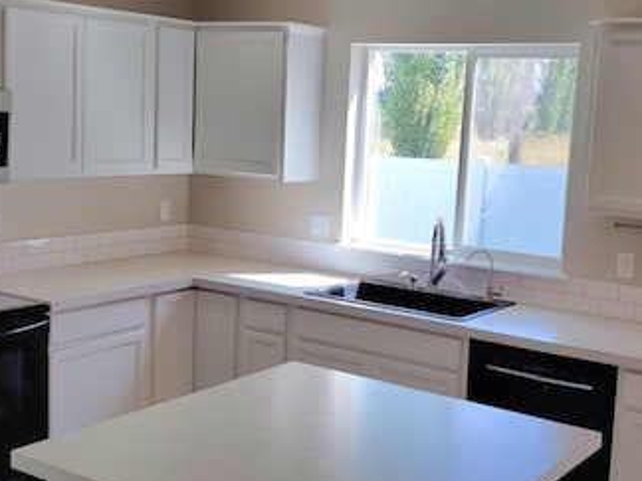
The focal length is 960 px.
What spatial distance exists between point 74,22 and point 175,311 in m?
1.31

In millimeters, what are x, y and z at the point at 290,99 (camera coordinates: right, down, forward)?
(-141, -647, 4404)

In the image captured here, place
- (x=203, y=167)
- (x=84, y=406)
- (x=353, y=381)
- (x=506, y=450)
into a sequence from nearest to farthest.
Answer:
(x=506, y=450) → (x=353, y=381) → (x=84, y=406) → (x=203, y=167)

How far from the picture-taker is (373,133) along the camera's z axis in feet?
15.1

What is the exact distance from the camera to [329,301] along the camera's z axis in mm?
3918

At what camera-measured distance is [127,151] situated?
433 centimetres

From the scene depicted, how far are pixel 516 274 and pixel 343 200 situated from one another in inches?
37.5

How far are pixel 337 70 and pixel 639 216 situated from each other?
169 cm

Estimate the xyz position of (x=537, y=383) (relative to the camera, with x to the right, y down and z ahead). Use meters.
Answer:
(0.79, 0.52, 3.48)

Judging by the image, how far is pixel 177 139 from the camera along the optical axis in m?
4.57

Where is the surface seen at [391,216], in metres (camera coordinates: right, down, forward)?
(0.34, -0.11, 4.56)

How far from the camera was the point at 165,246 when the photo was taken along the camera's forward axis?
16.5 feet

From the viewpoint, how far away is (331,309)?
12.9ft

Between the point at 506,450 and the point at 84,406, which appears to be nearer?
the point at 506,450

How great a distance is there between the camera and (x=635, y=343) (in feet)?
11.2

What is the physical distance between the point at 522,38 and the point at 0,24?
2.09m

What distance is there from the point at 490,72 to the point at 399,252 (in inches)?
35.9

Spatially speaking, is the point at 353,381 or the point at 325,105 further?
the point at 325,105

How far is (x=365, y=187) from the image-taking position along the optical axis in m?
4.63

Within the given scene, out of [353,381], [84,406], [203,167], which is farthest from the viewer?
[203,167]

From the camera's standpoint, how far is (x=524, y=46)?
13.3 feet

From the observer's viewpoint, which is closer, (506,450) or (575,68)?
(506,450)

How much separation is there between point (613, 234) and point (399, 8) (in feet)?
4.58
